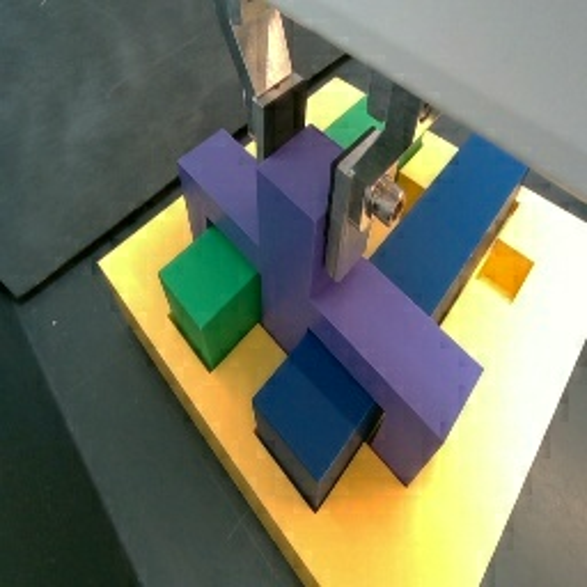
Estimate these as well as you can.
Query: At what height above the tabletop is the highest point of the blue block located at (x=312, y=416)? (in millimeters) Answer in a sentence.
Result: Its top is 84 mm up.
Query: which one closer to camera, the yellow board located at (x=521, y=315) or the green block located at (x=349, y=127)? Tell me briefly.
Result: The yellow board, it seems.
